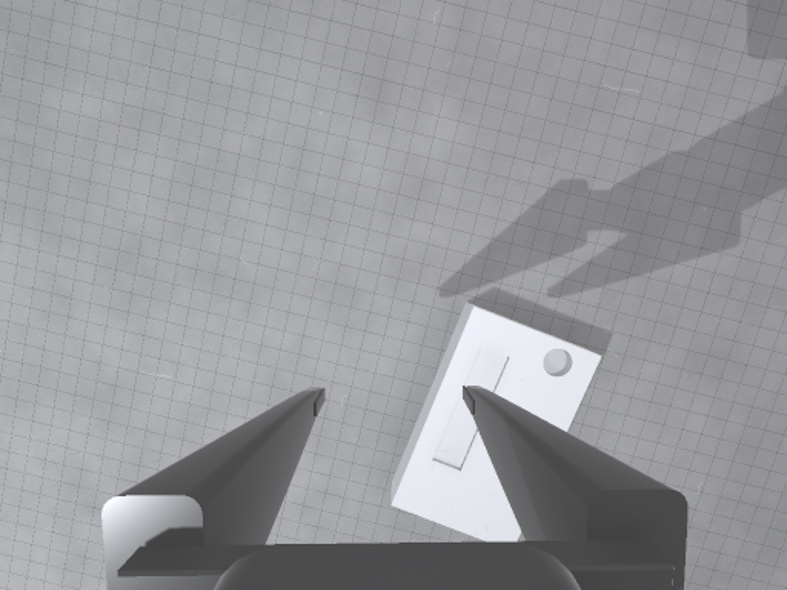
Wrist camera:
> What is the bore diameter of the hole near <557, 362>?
2.0 centimetres
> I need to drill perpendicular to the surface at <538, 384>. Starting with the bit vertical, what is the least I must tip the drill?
0°
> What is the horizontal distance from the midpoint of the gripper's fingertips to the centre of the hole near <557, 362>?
11.1 centimetres
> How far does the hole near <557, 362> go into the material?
0.8 centimetres
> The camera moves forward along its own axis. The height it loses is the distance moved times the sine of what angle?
85°
